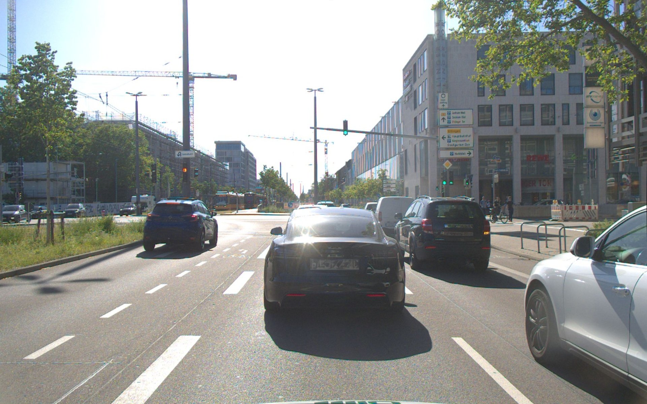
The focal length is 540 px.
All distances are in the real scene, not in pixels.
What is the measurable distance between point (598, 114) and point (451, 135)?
7846 millimetres

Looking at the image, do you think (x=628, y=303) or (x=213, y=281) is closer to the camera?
(x=628, y=303)

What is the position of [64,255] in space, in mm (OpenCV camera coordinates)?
(-6825, 1402, 14029)

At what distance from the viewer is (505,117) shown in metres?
66.8

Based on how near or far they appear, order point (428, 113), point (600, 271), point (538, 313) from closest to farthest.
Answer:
point (600, 271), point (538, 313), point (428, 113)

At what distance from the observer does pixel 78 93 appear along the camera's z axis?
53.7 ft

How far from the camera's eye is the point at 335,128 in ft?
105

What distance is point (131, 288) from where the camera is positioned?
9770mm

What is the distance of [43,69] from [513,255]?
15230 millimetres

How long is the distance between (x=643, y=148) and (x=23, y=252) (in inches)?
1027

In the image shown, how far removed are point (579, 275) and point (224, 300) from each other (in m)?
5.59

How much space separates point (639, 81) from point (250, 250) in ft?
67.8

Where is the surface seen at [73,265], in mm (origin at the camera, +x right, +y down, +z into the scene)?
(-6110, 1523, 13044)

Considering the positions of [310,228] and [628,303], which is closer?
[628,303]

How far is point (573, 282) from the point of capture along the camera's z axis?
4.88 metres

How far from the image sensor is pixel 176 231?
1635 cm

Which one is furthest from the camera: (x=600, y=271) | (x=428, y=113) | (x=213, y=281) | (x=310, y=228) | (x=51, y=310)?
(x=428, y=113)

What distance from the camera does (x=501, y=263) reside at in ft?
47.8

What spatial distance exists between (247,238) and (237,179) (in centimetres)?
4586

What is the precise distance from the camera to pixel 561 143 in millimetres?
66362

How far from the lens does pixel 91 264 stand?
43.5ft

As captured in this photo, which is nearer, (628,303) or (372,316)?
(628,303)

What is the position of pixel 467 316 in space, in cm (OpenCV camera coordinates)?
(193, 156, 753)
